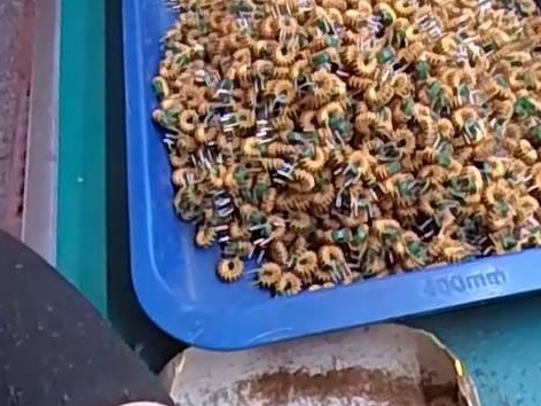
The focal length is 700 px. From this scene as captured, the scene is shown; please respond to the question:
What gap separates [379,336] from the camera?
0.333m

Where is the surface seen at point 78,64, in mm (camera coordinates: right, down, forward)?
(-154, -111, 555)

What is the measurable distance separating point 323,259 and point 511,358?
9.9 centimetres

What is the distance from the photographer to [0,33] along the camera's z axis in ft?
5.125

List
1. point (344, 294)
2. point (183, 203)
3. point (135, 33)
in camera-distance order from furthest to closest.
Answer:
1. point (135, 33)
2. point (183, 203)
3. point (344, 294)

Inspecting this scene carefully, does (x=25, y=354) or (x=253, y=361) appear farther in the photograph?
(x=253, y=361)

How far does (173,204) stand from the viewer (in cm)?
38.7

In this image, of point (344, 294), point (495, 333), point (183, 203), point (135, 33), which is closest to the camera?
point (344, 294)

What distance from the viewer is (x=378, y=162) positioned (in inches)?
13.46

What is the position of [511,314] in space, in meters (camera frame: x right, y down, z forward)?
(0.119, 0.054, 0.351)

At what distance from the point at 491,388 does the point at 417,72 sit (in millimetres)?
151

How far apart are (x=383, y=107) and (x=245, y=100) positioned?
76 mm

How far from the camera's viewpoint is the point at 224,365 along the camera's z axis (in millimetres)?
338

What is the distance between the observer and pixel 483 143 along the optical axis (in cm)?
35.2

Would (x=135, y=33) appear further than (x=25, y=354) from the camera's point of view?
Yes

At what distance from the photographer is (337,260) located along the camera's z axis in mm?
352

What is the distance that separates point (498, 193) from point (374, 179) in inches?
2.47

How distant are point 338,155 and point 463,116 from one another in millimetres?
65

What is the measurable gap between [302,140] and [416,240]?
0.244ft

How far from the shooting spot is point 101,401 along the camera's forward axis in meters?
0.227

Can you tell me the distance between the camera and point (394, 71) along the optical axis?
1.131 ft

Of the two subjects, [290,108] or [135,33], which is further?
[135,33]

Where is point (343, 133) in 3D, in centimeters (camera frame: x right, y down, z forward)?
(3.6, -3.5, 34.3)
